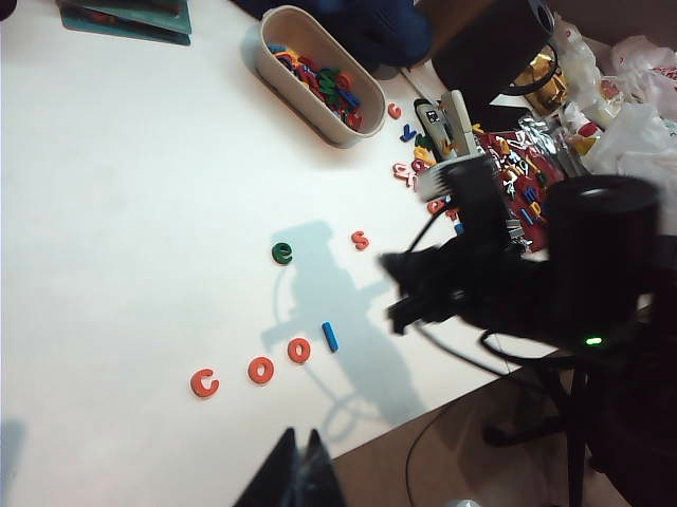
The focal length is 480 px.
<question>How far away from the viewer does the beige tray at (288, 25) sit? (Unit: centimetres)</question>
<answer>Maybe 61.8 cm.</answer>
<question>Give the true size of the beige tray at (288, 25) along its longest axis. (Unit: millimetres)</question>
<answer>Roughly 190 mm.</answer>
